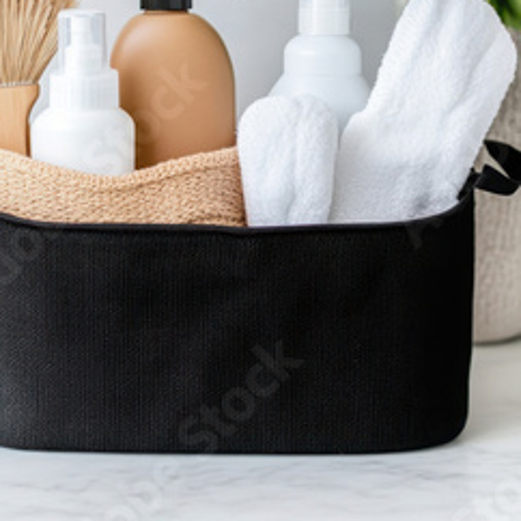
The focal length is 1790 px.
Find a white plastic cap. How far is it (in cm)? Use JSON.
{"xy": [82, 63], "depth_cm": 107.3}
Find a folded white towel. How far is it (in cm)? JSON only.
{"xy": [287, 160], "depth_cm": 105.6}
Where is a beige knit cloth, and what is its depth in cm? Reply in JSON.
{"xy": [104, 194], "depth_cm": 105.4}
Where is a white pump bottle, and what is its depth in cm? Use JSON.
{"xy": [326, 39], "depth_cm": 113.0}
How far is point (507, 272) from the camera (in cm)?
124.0
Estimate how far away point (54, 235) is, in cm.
104.7
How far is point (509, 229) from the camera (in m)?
1.24
